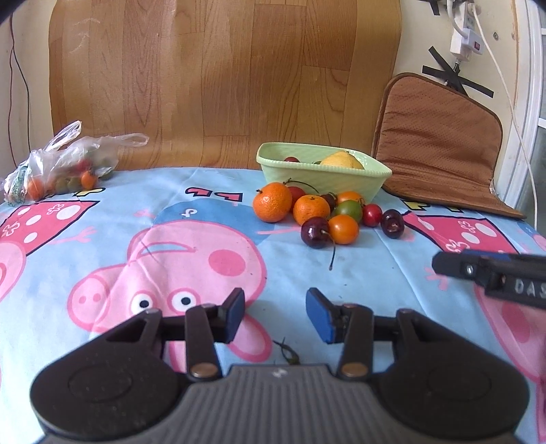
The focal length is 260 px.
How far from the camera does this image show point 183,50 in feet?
1.11

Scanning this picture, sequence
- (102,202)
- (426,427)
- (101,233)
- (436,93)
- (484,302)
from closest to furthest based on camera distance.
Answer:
(426,427) < (484,302) < (101,233) < (102,202) < (436,93)

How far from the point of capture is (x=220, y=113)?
41.6cm

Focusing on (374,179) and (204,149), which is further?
(204,149)

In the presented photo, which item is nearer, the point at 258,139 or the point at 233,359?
the point at 233,359

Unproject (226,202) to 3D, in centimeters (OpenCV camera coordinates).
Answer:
(-6.3, -3.8, 29.3)

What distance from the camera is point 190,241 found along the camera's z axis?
21.8cm

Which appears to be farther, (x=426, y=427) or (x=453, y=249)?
(x=453, y=249)

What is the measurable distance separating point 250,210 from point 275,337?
0.17 metres

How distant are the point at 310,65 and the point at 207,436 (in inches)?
18.53

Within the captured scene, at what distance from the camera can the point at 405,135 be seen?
0.43 metres

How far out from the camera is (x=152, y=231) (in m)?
0.23

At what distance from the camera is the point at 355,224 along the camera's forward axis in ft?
0.74

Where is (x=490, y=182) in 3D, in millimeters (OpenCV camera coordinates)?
(529, -130, 466)

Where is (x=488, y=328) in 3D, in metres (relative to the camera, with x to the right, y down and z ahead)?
(0.165, 0.074, 0.139)

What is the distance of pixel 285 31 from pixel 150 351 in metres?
0.46

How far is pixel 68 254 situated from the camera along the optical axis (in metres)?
0.18

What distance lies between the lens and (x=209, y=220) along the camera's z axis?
252 millimetres

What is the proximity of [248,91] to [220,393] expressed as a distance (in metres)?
0.45

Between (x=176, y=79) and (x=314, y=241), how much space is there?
0.39 meters

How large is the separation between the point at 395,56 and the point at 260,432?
0.52 metres

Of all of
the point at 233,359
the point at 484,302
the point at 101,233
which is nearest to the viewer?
the point at 233,359

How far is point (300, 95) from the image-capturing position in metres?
0.40
